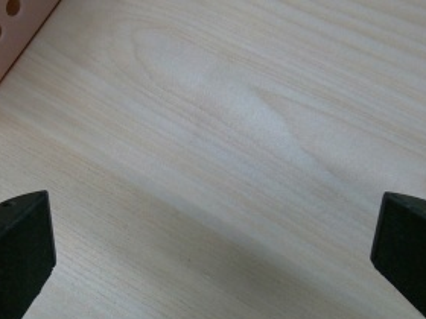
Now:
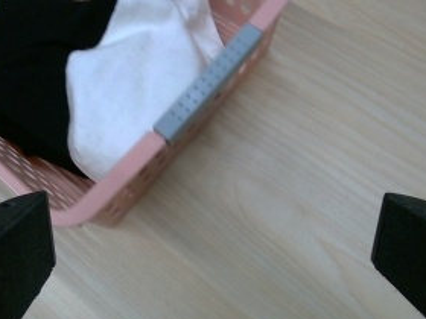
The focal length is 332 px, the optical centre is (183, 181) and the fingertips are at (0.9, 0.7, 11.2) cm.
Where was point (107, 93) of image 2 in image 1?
out of view
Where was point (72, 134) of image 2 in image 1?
out of view
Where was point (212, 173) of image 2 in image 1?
[100, 30]
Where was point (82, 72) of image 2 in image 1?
out of view
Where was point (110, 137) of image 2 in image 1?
out of view
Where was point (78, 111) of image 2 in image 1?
out of view
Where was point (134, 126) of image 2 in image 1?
out of view
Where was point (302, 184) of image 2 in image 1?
[225, 23]
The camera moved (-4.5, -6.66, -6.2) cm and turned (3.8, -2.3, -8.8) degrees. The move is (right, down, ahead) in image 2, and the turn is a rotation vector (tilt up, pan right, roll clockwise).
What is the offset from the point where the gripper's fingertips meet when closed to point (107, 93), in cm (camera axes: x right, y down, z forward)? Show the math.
Match in image 1: out of view, so can't triangulate
Depth by eye ≈ 20.2 cm
Right of the camera = (x − centre x) × depth ÷ focal length = (107 − 183) × 20.2 ÷ 332 = -4.6 cm
Down from the camera = (y − centre y) × depth ÷ focal length = (93 − 181) × 20.2 ÷ 332 = -5.4 cm
From the fingertips = (right, down, depth) − fingertips = (-4.6, -5.4, 20.2) − (0.9, 0.7, 11.2) = (-5.5, -6.1, 9.0) cm
Would closing now pinch that exact spot? no
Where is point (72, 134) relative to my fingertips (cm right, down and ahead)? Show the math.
Match in image 1: out of view, so can't triangulate
Depth by eye ≈ 19.8 cm
Right of the camera = (x − centre x) × depth ÷ focal length = (72 − 183) × 19.8 ÷ 332 = -6.6 cm
Down from the camera = (y − centre y) × depth ÷ focal length = (134 − 181) × 19.8 ÷ 332 = -2.8 cm
From the fingertips = (right, down, depth) − fingertips = (-6.6, -2.8, 19.8) − (0.9, 0.7, 11.2) = (-7.5, -3.5, 8.6) cm
Would closing now pinch that exact spot? no
